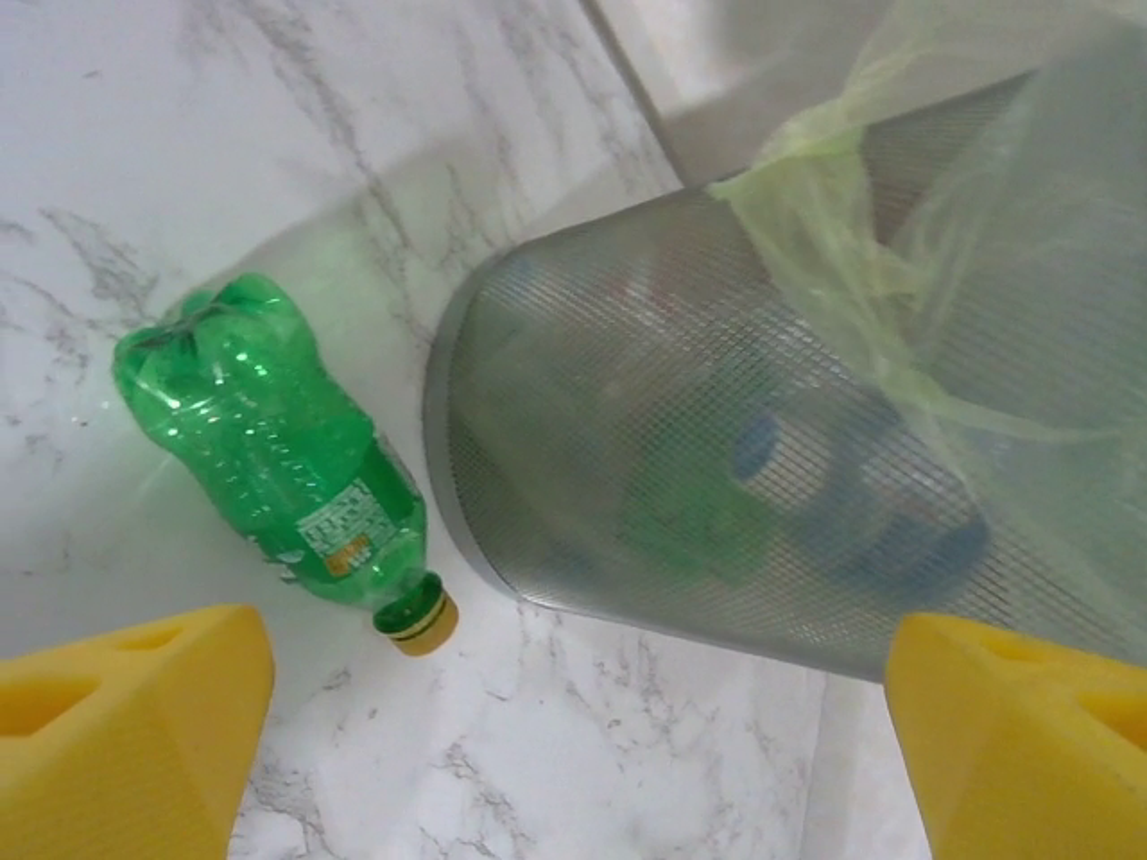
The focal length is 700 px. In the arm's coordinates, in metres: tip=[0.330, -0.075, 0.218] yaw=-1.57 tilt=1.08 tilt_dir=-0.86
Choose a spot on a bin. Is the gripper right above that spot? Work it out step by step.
Bin: pixel (717, 447)
Where the gripper would land: (40, 554)
Offset right in the image ~ 0.142 m
Offset up in the image ~ 0.037 m
Image right, in the arm's axes = (cos(yaw), sin(yaw)) = (cos(-1.57), sin(-1.57)) = (0.001, -1.000)
Image up, in the arm's axes = (-sin(yaw), cos(yaw)) = (1.000, 0.001)
Move = offset right * image right + offset up * image up = 0.142 * (0.001, -1.000) + 0.037 * (1.000, 0.001) = (0.037, -0.142) m
New position = tip + move = (0.330, -0.075) + (0.037, -0.142) = (0.367, -0.217) m
Length of the move = sqrt(0.037**2 + (-0.142)**2) = 0.147 m
Lined up (within 0.02 m)? 0.147 >= 0.02, so no
